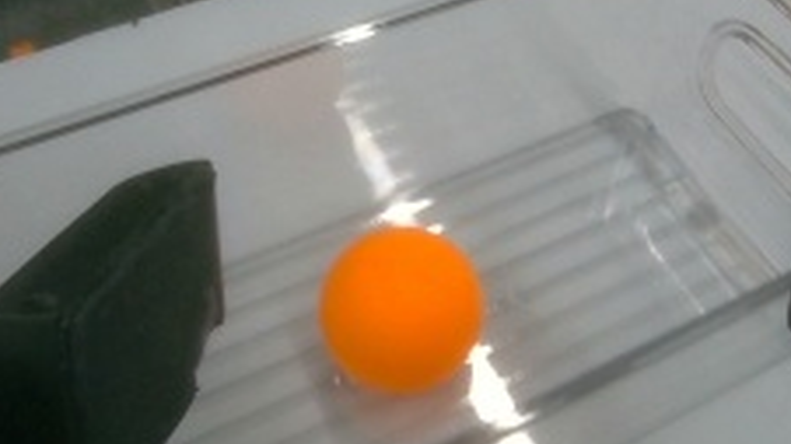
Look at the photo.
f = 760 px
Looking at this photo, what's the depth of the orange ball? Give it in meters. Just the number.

0.175

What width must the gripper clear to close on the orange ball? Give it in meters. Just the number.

0.039

